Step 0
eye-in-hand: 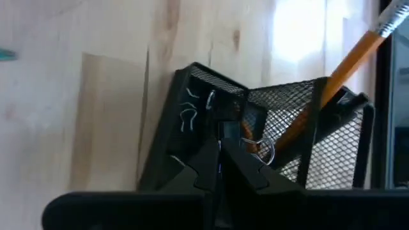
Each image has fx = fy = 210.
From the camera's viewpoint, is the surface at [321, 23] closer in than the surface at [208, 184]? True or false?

False.

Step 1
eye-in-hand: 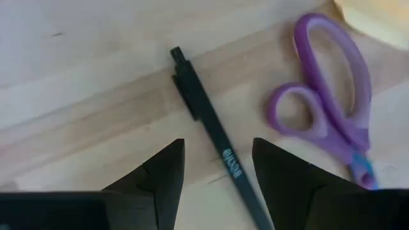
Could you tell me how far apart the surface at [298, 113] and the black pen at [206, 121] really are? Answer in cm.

6.5

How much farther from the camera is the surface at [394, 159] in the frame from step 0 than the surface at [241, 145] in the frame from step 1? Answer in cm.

19.2

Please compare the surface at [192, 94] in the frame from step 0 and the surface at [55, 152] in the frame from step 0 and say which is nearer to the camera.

surface at [55, 152] in the frame from step 0

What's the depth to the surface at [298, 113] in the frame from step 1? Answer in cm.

14.2

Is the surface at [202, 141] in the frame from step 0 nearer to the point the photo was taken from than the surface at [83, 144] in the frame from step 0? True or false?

False.

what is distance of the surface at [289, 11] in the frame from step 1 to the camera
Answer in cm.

13.7

